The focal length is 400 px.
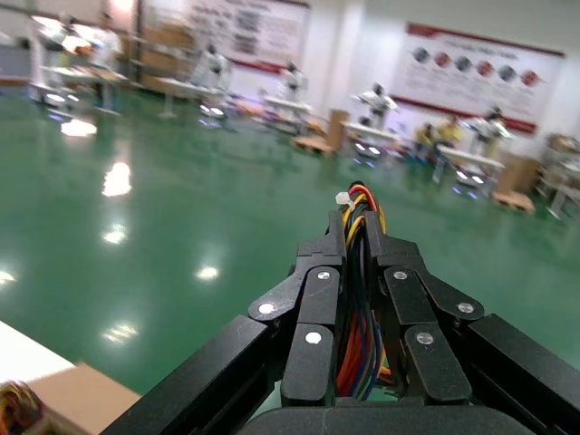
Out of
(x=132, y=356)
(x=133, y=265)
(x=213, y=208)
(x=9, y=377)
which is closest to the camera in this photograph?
(x=9, y=377)

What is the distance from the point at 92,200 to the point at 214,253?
1291 millimetres

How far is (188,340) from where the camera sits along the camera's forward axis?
218.0 centimetres

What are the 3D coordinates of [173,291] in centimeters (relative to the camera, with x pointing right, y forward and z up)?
(-72.7, 256.6, -46.7)

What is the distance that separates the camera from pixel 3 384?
0.702m

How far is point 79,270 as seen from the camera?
2.604m

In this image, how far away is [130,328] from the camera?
2.192 m

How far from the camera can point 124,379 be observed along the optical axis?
1881 millimetres

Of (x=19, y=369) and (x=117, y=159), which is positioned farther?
(x=117, y=159)

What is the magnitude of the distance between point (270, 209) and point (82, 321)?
88.50 inches

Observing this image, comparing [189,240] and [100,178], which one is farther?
[100,178]

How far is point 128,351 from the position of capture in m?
2.044

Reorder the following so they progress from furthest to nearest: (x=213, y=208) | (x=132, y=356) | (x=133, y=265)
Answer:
(x=213, y=208)
(x=133, y=265)
(x=132, y=356)

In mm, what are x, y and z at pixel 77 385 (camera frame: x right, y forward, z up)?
(-393, 768, -314)

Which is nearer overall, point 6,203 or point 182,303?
point 182,303

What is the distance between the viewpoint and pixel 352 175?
607.0cm

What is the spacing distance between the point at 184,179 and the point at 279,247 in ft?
5.543

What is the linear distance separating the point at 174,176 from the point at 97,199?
1050 mm

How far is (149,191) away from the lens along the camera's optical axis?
3993 mm

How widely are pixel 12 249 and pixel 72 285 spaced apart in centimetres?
58.2

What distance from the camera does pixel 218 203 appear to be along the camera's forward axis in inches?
160.01

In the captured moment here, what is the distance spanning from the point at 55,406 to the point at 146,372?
4.352ft

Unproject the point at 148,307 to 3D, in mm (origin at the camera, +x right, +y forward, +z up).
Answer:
(-821, 2385, -528)
